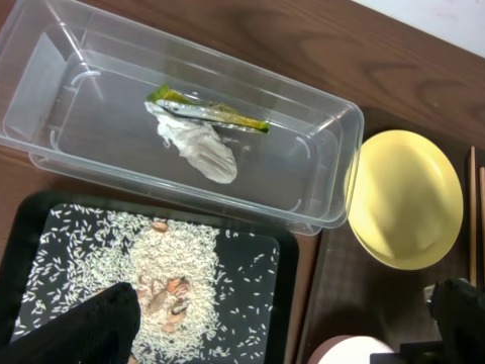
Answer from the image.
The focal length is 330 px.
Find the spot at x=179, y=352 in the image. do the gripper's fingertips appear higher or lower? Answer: higher
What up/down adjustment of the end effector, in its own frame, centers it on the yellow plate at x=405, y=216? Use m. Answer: 0.168 m down
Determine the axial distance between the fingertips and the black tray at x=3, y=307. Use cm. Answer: 14.6 cm
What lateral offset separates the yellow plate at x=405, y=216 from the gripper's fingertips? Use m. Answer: 0.168 m right
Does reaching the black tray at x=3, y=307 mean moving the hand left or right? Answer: left
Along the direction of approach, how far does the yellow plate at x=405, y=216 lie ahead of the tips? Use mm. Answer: 313 mm
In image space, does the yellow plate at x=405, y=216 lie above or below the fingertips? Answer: above
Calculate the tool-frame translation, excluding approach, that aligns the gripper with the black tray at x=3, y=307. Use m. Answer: 0.257 m left, then 0.163 m down
